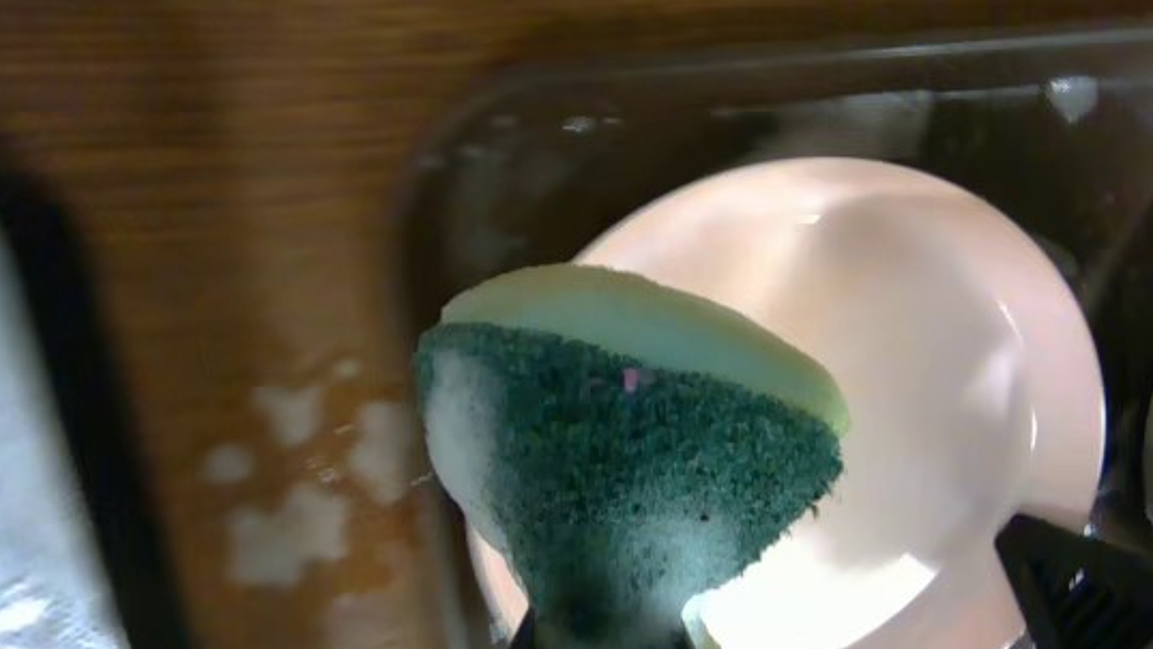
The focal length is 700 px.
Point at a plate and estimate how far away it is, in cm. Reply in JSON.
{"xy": [877, 265], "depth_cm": 20.2}
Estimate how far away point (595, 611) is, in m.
0.077
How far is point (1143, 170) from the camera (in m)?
0.207
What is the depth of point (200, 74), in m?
0.180
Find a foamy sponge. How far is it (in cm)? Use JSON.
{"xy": [634, 417], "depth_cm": 7.3}
